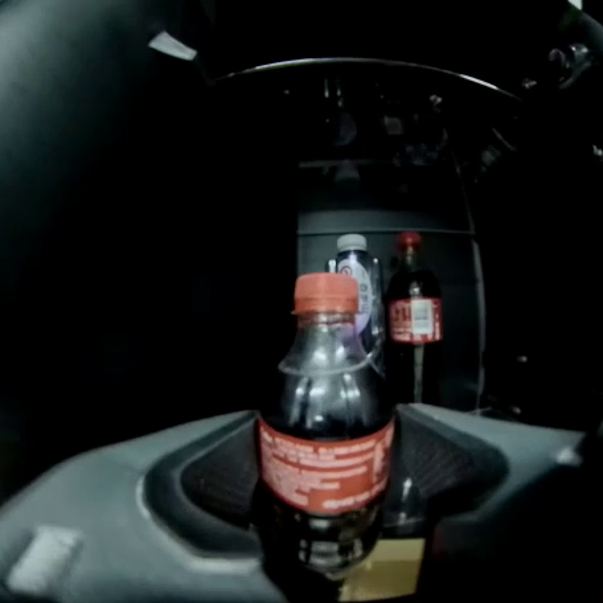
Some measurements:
Tell me the width of the red label at 414,318 in the real world.

around 57 mm

depth of the red label at 414,318

around 208 mm

